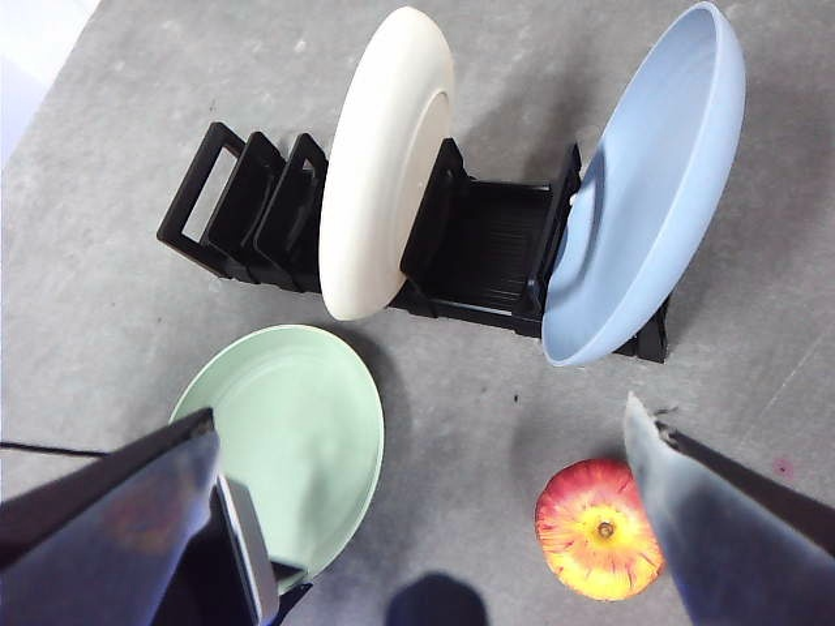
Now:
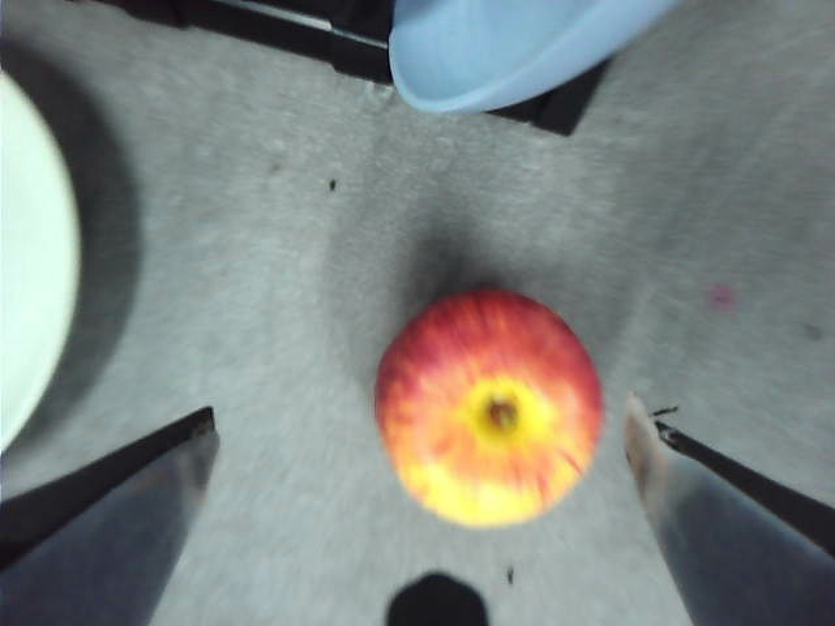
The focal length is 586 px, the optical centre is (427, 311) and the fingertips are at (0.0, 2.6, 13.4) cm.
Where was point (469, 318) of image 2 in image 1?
[580, 472]
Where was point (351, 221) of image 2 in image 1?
[527, 419]
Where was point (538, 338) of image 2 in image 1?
[621, 483]
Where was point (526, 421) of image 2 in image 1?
[618, 532]
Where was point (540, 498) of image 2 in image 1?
[629, 580]
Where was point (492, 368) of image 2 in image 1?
[595, 500]
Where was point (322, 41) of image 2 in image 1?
[508, 320]
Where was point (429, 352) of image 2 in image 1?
[559, 490]
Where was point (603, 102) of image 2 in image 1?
[684, 341]
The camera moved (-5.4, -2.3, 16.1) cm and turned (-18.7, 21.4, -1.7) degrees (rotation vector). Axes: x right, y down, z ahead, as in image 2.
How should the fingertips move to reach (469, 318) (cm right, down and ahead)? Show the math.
Same point in image 1: (580, 472)
Lens distortion: small
Corrected for the turn = (580, 472) rotated by (18.7, -21.4, 1.7) degrees = (352, 274)
Shift in x = 352 - 469 = -117 px
Pixels from centre = 352 - 427 = -75 px
Depth = (focal length * move right - pixels from centre * move ahead) / shift = (586 * (-5.4) - (-75) * 16.1) / (-117) = (-3164.4 - (-1207.5)) / (-117) = -1956.9 / (-117) = 16.7 cm
Right of the camera = (x - centre x) * depth / focal length = (469 - 427) * 16.7 / 586 = 1.2 cm
Down from the camera = (y - centre y) * depth / focal length = (318 - 311) * 16.7 / 586 = 0.2 cm
From the fingertips = (right, down, depth) - fingertips = (1.2, 0.2, 16.7) - (0.0, 2.6, 13.4) = (1.2, -2.4, 3.3) cm
If I closed now, would that point be between the fingertips? no
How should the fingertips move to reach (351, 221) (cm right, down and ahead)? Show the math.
Same point in image 1: (527, 419)
Lens distortion: small
Corrected for the turn = (527, 419) rotated by (18.7, -21.4, 1.7) degrees = (303, 223)
Shift in x = 303 - 351 = -48 px
Pixels from centre = 303 - 427 = -124 px
Depth = (focal length * move right - pixels from centre * move ahead) / shift = (586 * (-5.4) - (-124) * 16.1) / (-48) = (-3164.4 - (-1996.4)) / (-48) = -1168 / (-48) = 24.3 cm
Right of the camera = (x - centre x) * depth / focal length = (351 - 427) * 24.3 / 586 = -3.2 cm
Down from the camera = (y - centre y) * depth / focal length = (221 - 311) * 24.3 / 586 = -3.7 cm
From the fingertips = (right, down, depth) - fingertips = (-3.2, -3.7, 24.3) - (0.0, 2.6, 13.4) = (-3.2, -6.3, 10.9) cm
If I closed now, would that point be between the fingertips? no
